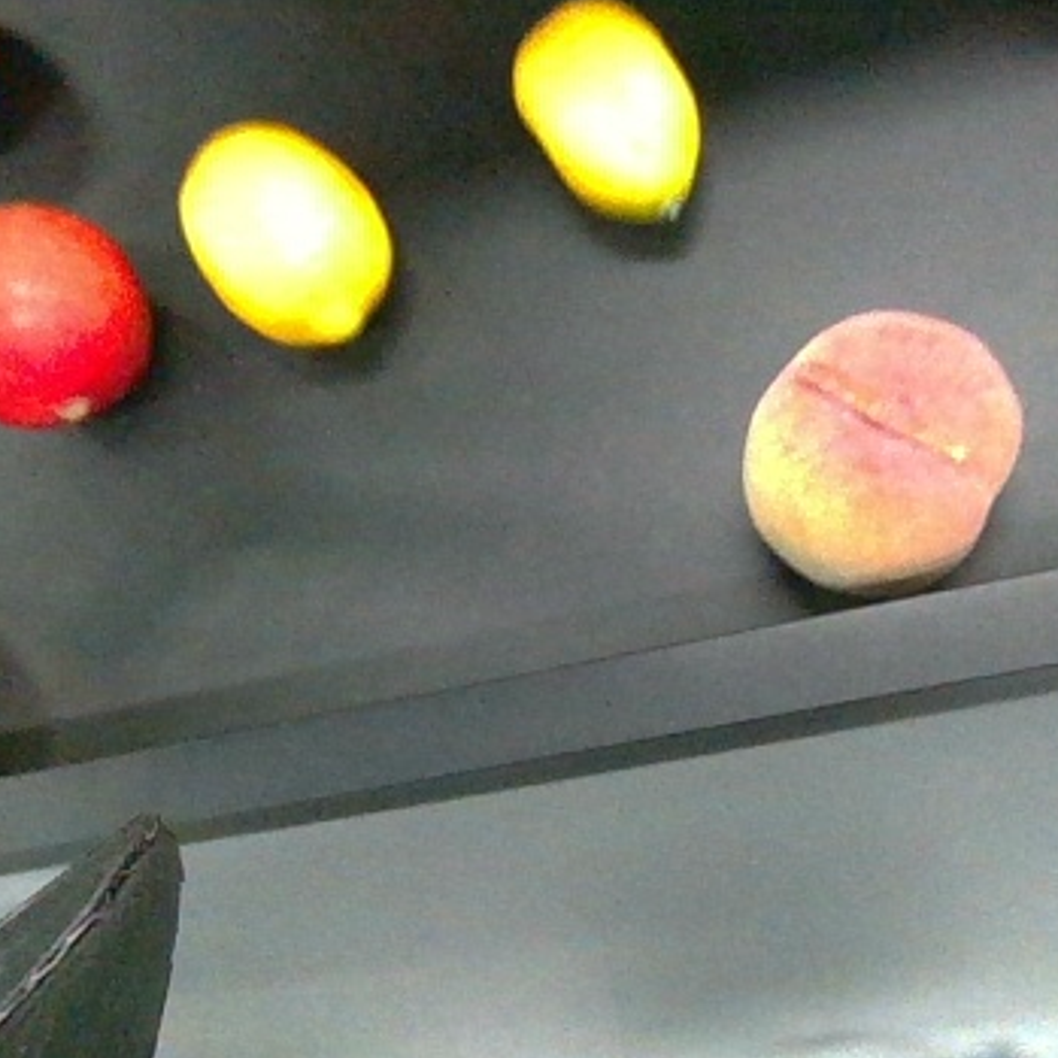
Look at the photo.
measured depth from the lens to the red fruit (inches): 16.2
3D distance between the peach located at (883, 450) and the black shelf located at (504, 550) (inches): 5.7
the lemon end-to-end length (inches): 3.3
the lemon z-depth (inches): 15.8
